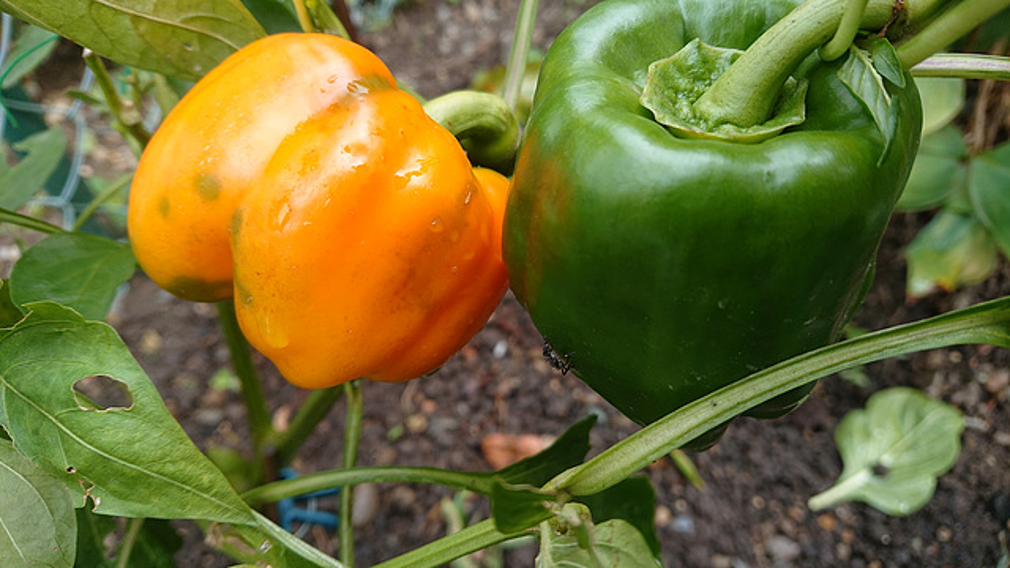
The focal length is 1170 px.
**Question:** Would you mind estimating how wide the orange bell pepper at 321,213 is? Measure in centimeters.
**Answer:** Around 7.1 cm across.

**Question:** Would you mind estimating how wide the green leaf at 894,452 is? Measure in centimeters.
**Answer:** Around 3.5 cm across.

**Question:** Would you mind estimating how wide the pepper stem at 478,125 is? Measure in centimeters.
**Answer:** Around 1.2 cm across.

**Question:** What's the depth of the orange bell pepper at 321,213 in this frame? Measure in centimeters.
**Answer:** Approximately 21.1 cm.

